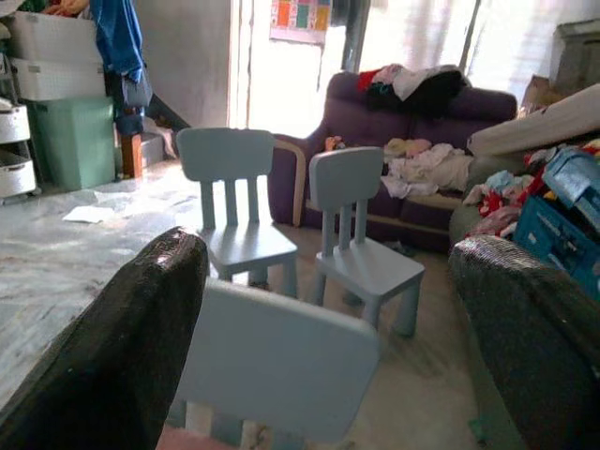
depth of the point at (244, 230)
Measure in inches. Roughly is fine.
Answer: 58 inches
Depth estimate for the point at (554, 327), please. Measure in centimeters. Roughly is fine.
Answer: 7 centimeters
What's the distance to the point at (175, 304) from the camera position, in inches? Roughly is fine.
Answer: 3 inches
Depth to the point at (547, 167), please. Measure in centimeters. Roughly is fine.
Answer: 108 centimeters
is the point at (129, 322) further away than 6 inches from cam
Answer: No
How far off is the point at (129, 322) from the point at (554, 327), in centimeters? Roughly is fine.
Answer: 7 centimeters
